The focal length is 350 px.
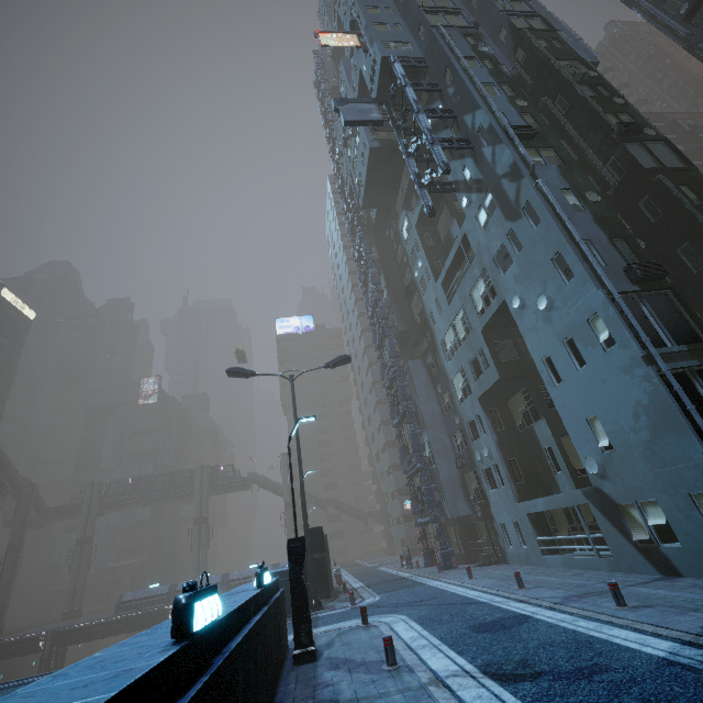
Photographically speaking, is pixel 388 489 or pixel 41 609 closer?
pixel 388 489

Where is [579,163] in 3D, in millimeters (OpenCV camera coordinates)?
(12219, -10099, 18844)

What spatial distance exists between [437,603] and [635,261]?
49.8 ft

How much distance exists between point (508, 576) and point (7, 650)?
54003mm

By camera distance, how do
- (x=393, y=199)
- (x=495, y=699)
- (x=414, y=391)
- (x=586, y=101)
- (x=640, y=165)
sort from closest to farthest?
(x=495, y=699) → (x=640, y=165) → (x=586, y=101) → (x=414, y=391) → (x=393, y=199)

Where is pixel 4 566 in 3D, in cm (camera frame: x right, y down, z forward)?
(-4505, 2791, 4569)

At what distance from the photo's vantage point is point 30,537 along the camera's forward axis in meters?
71.5

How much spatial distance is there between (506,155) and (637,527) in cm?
1589

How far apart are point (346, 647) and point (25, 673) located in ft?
238

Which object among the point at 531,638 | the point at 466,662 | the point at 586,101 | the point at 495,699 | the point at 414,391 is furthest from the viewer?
the point at 414,391

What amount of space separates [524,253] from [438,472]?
52.8ft

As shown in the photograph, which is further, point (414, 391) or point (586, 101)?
point (414, 391)

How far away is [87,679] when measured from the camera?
9.33 feet

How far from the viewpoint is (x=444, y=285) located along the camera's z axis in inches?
979

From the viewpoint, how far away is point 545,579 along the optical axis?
13953 mm

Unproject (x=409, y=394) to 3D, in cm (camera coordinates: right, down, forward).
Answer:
(462, 348, 2816)

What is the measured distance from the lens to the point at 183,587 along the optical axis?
4016 millimetres

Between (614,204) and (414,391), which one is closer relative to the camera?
(614,204)

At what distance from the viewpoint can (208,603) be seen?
4305mm

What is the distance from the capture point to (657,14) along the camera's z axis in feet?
102

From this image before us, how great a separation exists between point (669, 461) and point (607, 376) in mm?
3059

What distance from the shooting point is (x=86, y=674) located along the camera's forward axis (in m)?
3.01

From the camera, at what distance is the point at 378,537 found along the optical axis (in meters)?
67.5
